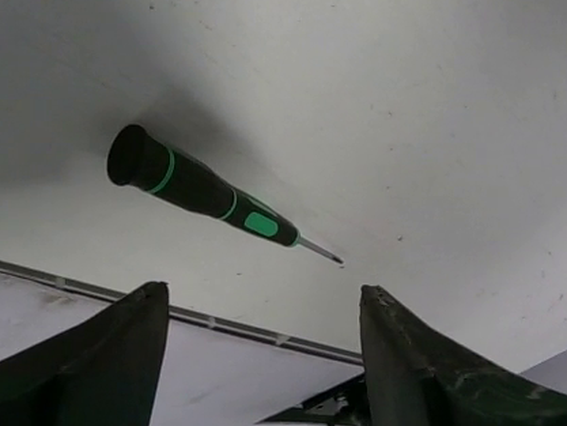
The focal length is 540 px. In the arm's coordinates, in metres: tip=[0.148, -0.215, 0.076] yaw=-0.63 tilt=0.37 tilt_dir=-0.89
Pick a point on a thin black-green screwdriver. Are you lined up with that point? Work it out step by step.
Thin black-green screwdriver: pixel (142, 161)
Where the gripper would land: (201, 139)
Error right in the image ≈ -0.021 m
Error up in the image ≈ 0.010 m, after correcting for the viewing angle (in raw pixels, the point is below the landing spot)
Image right, in the arm's axes = (cos(yaw), sin(yaw)) = (cos(-0.63), sin(-0.63)) = (0.808, -0.589)
Image up, in the arm's axes = (-sin(yaw), cos(yaw)) = (0.589, 0.808)
Move = error right × image right + error up × image up = -0.021 × (0.808, -0.589) + 0.010 × (0.589, 0.808) = (-0.011, 0.020) m
Goal = tip + move = (0.148, -0.215) + (-0.011, 0.020) = (0.137, -0.195) m
Distance to move = √((-0.011)² + 0.020²) = 0.023 m
Lined up (within 0.02 m)? 0.023 ≥ 0.02, so no
